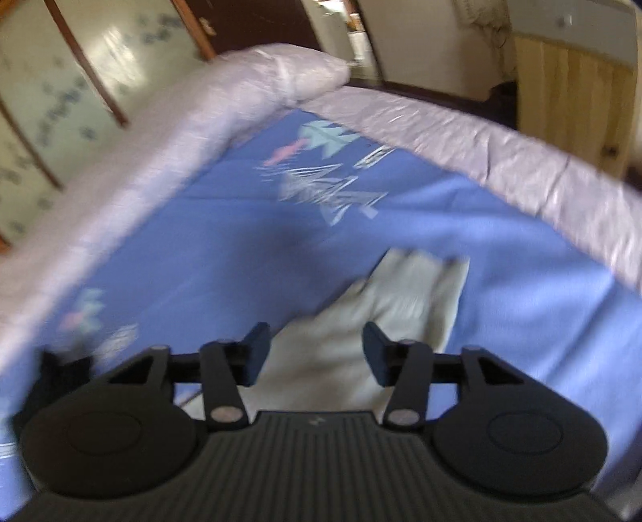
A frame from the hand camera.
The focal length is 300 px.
The estimated depth of the spot at pixel column 192, row 32 from the camera is 55.8 inches.
Measured from the camera, the spot at pixel column 223, row 50 is 65.3 inches away.
In this image, the depth of the spot at pixel column 508, row 158 is roughly 12.0 inches.
The spot at pixel column 437, row 319 appears at a camera distance of 8.8 inches.
From the viewpoint, the spot at pixel column 159, row 209 is farther than the spot at pixel column 240, row 199 by approximately 4.6 inches.
The spot at pixel column 159, row 209 and the spot at pixel column 437, row 319 are 23.1 inches apart.
